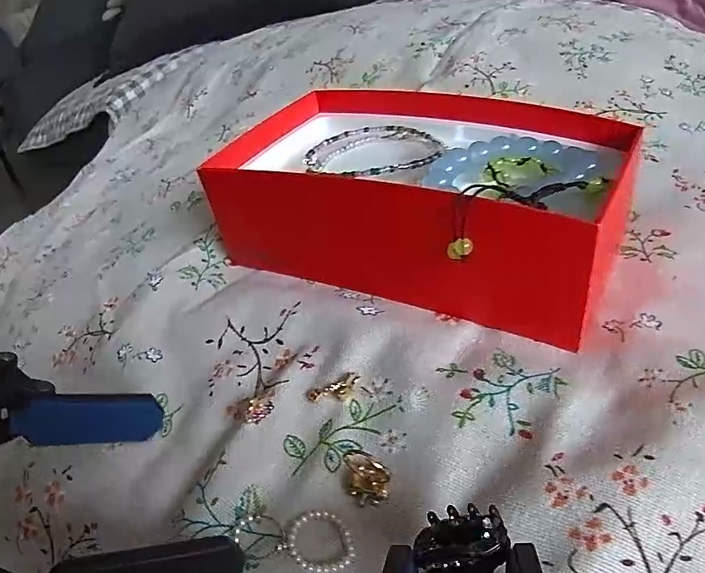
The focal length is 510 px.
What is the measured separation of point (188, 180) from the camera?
1.195ft

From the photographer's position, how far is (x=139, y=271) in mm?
278

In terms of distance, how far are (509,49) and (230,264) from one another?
28.2 centimetres

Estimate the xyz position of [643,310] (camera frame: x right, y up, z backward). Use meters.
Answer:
(0.113, -0.005, -0.179)

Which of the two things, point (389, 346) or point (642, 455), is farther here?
point (389, 346)

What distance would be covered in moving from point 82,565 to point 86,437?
0.243ft

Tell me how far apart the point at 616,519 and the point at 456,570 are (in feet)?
0.167

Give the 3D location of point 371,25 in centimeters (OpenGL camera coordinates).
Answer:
(0.4, 28.2, -50.0)

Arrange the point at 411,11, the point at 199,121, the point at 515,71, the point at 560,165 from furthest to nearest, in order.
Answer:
the point at 199,121
the point at 411,11
the point at 515,71
the point at 560,165

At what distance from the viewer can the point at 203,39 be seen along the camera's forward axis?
0.885 meters

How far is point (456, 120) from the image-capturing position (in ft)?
0.807

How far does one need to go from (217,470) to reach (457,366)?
0.093 meters

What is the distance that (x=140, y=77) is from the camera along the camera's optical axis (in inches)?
31.93

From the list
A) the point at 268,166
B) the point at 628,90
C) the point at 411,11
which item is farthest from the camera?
the point at 411,11

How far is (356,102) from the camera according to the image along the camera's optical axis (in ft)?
0.897

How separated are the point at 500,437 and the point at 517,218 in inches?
2.74

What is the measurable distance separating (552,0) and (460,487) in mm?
534

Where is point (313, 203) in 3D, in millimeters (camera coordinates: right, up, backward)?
(-16, 33, -203)

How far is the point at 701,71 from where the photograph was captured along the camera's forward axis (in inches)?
12.16

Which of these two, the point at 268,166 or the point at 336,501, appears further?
the point at 268,166

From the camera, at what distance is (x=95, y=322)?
25.6cm

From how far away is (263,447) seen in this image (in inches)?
6.76

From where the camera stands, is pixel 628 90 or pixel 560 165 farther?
pixel 628 90
